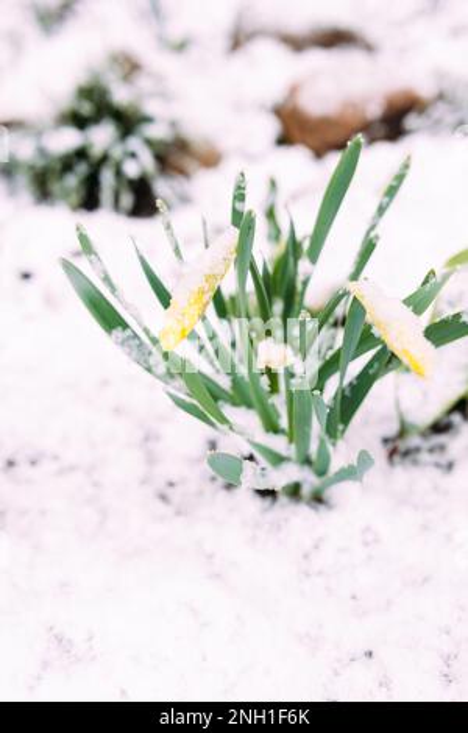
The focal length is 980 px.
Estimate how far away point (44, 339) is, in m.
0.84
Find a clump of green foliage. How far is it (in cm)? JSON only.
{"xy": [97, 150], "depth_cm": 104.9}
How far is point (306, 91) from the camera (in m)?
1.08
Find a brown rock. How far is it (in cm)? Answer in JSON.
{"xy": [347, 108], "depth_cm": 105.4}
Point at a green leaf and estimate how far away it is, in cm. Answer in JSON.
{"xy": [345, 361], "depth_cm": 59.8}
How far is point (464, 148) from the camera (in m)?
1.00
